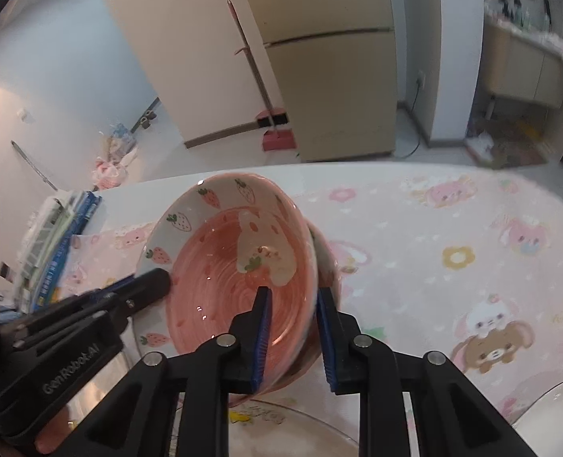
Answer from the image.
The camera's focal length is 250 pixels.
Relative to the camera, point (363,268) sits at a depth of 19.8cm.
Measured from the camera, point (112,211) is 36.1cm away.
Measured from the camera, the farther of point (233,142) and point (190,85) is point (233,142).
Between point (324,217) and point (174,107), the object deeper in the scene is point (174,107).
The camera depth at point (385,328) is 16.6cm.
